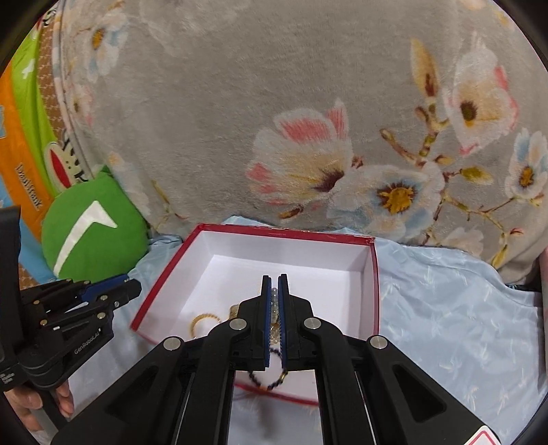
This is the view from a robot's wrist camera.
Q: What depth would a depth sensor at the camera report for the surface at (216, 249)? In inches, please. Use a full sentence.
A: The estimated depth of the surface at (216, 249) from the camera is 17.3 inches.
Q: Is the surface at (110, 138) nearer to the point the photo was taken from than the surface at (106, 237)? Yes or no?
A: yes
Q: Between the surface at (170, 221) and the surface at (385, 160), what's closest to the camera? Use a full sentence.
A: Of the surface at (170, 221) and the surface at (385, 160), the one in front from the camera's view is the surface at (385, 160).
Q: what depth is the surface at (404, 226) at
In inches, please. Use a full sentence.
A: Along the camera's viewing axis, the surface at (404, 226) is 13.9 inches out.
Q: What is the distance between the camera and the surface at (194, 105)? In inches, please. Use a full sentence.
A: Seen from the camera, the surface at (194, 105) lies at a depth of 10.8 inches.
